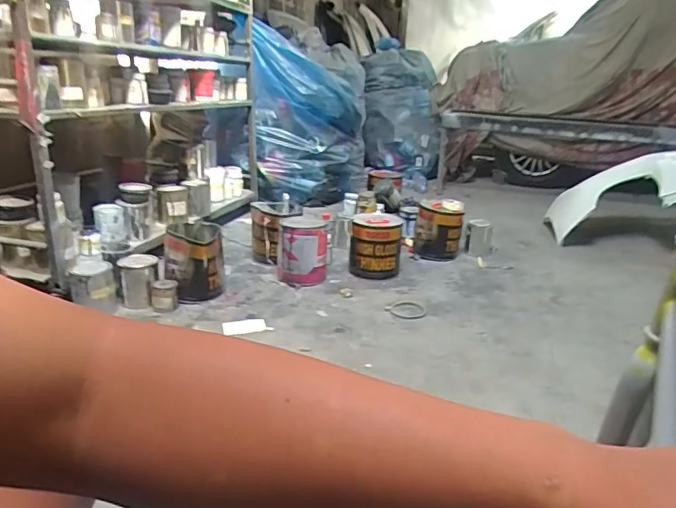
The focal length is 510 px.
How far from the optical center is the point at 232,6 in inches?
97.55

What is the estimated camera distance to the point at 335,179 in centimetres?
265.4

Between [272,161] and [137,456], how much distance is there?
7.982ft

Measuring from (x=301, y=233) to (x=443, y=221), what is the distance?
1.872ft

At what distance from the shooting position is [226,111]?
250.3 centimetres

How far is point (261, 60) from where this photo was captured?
2603 mm

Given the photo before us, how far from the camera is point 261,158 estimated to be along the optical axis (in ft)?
8.50

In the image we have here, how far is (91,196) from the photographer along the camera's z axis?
1.83m

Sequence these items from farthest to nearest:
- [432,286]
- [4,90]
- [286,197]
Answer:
1. [286,197]
2. [432,286]
3. [4,90]

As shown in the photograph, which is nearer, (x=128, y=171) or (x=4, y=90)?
(x=4, y=90)

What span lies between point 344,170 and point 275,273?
984 mm

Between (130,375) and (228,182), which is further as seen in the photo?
(228,182)

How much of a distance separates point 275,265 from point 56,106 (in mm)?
811

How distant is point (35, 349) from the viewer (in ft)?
0.81

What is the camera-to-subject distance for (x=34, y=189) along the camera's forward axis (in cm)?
150.3

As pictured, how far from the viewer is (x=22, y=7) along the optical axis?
54.35 inches

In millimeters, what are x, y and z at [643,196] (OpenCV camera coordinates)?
(1345, -254, 2169)

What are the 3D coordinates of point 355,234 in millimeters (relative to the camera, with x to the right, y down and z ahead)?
(61, -67, 1750)

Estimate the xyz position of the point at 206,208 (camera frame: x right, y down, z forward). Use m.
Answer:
(-0.524, -0.185, 2.110)

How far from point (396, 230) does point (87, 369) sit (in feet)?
5.01

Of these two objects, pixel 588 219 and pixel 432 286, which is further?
pixel 588 219

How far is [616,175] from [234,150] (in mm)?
1800

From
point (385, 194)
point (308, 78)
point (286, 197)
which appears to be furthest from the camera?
point (308, 78)
